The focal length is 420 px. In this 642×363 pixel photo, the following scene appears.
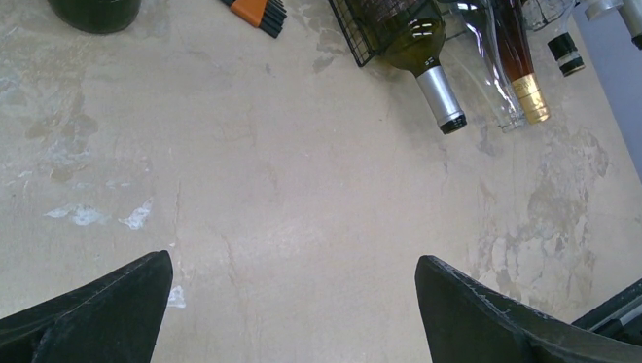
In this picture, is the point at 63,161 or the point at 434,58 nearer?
the point at 63,161

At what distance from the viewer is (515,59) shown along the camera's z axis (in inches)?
21.79

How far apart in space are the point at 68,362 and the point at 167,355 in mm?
255

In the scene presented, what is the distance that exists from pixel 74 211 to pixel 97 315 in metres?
0.25

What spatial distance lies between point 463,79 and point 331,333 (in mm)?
377

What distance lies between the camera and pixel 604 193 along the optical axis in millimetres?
651

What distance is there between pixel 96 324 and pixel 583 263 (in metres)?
0.64

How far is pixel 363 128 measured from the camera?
459mm

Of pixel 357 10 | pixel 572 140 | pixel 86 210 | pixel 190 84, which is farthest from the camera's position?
pixel 572 140

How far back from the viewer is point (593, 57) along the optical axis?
78.7cm

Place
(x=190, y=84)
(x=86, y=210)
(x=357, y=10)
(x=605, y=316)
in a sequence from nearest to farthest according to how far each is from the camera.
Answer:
(x=86, y=210) < (x=190, y=84) < (x=357, y=10) < (x=605, y=316)

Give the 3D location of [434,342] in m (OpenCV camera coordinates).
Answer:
(0.034, 0.048, 0.126)

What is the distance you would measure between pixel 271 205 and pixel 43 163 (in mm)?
183

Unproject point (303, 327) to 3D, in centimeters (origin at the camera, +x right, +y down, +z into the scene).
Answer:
(-1.6, 12.9, 36.6)

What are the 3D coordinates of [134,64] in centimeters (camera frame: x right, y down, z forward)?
(-16.1, -10.0, 35.9)

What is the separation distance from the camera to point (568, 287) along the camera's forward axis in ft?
1.81

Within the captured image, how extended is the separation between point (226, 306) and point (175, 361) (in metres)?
0.06

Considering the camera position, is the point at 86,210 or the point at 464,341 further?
the point at 86,210

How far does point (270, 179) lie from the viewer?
390 millimetres

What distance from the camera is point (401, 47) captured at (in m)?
0.44

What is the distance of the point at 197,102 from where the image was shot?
1.237ft

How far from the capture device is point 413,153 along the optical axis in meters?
0.48

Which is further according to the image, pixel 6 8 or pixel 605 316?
pixel 605 316
